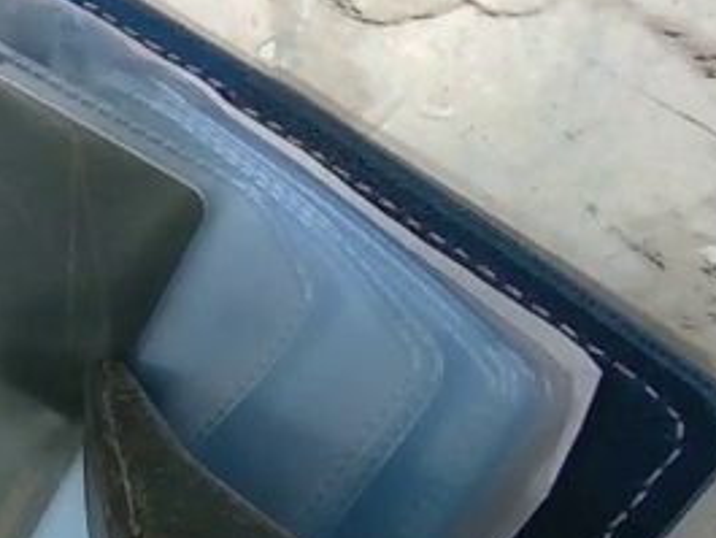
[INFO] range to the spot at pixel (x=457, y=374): 12.6 cm
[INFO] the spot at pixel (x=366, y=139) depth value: 12.5 cm
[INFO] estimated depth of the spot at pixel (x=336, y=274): 12.8 cm
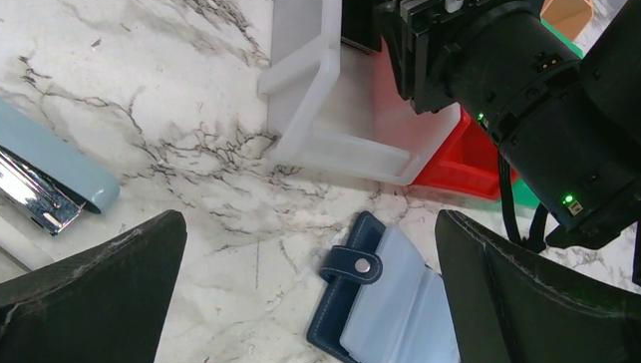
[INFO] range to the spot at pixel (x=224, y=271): 26.3 cm
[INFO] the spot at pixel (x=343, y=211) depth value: 32.5 cm
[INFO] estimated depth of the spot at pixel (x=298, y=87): 25.4 cm
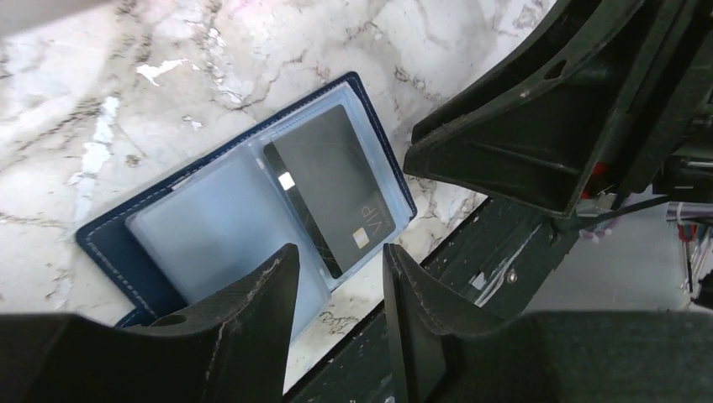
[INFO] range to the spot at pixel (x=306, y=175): 18.9 cm
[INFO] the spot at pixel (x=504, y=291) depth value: 32.9 cm
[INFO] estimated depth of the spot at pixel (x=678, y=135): 13.4 cm
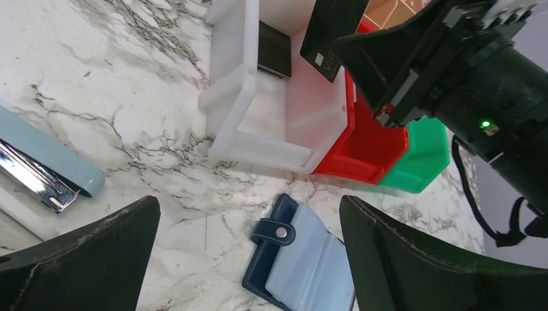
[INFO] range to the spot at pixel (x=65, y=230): 20.4 cm
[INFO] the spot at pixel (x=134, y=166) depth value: 24.2 cm
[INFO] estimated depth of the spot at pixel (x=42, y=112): 20.8 cm
